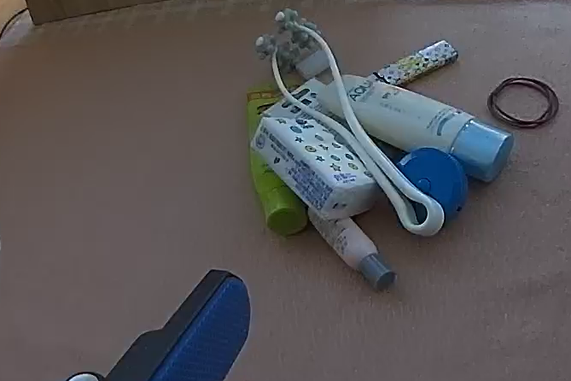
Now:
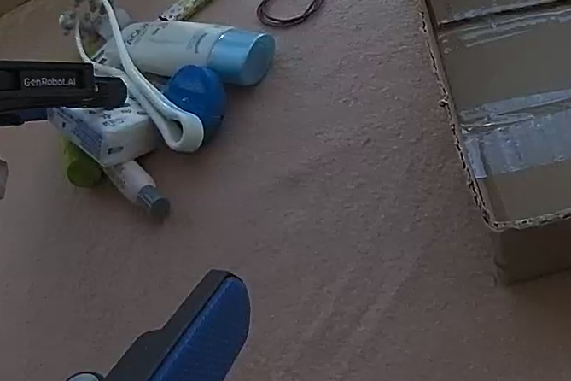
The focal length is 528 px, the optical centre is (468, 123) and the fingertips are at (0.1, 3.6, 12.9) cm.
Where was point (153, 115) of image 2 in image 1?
[385, 186]
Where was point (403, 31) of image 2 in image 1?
out of view
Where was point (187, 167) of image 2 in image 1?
[413, 247]
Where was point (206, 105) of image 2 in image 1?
[449, 194]
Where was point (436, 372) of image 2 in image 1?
out of view
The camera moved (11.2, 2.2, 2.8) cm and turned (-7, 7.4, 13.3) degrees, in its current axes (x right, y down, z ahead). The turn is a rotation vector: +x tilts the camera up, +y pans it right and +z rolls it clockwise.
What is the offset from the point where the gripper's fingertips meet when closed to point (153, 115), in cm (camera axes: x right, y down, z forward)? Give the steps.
Same point in image 1: (385, 186)
Lens distortion: too large to triangulate
Estimated depth ~ 28.5 cm
Right of the camera ~ -19.5 cm
Down from the camera ~ -0.5 cm
From the fingertips = (right, down, depth) - fingertips = (-19.5, -0.5, 28.5) - (0.1, 3.6, 12.9) = (-19.6, -4.1, 15.6) cm
If I closed now, would that point be between the fingertips? no
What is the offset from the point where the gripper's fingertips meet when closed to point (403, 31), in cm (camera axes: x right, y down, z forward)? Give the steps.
Same point in image 1: out of view, so can't triangulate
Estimated depth ~ 33.8 cm
Right of the camera = (x - centre x) * depth / focal length = (403 - 468) * 33.8 / 528 = -4.2 cm
Down from the camera = (y - centre y) * depth / focal length = (31 - 123) * 33.8 / 528 = -5.9 cm
From the fingertips = (right, down, depth) - fingertips = (-4.2, -5.9, 33.8) - (0.1, 3.6, 12.9) = (-4.3, -9.5, 20.9) cm
If I closed now, would that point be between the fingertips? no
